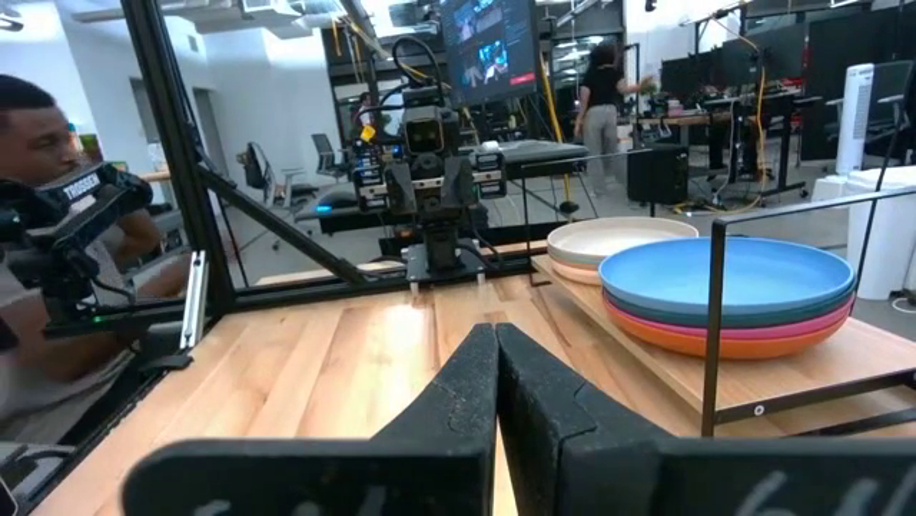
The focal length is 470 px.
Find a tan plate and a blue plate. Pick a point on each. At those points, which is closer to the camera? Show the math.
Tan plate: pixel (567, 248), depth ≈ 61.1 cm
Blue plate: pixel (783, 274), depth ≈ 36.3 cm
Compare the depths: 36.3 < 61.1
Closer to the camera: blue plate
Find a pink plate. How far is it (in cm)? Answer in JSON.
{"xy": [777, 331], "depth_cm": 31.5}
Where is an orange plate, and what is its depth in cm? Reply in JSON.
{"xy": [742, 350], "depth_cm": 33.2}
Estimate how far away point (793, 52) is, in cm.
341.7
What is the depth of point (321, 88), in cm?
401.4
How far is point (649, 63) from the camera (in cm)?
424.2
